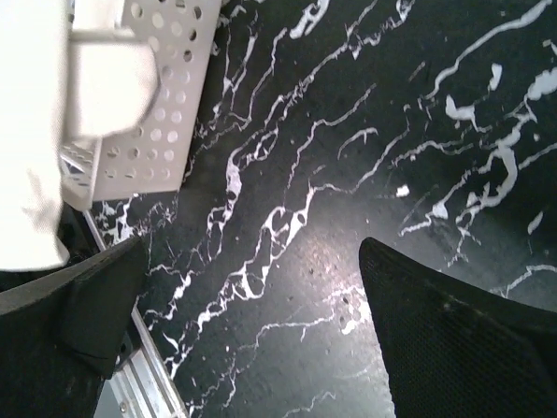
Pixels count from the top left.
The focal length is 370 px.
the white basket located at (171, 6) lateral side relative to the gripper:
Left.
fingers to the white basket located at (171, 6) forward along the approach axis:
16.7 centimetres.
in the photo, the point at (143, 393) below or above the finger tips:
Below.
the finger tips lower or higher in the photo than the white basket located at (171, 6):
Lower.
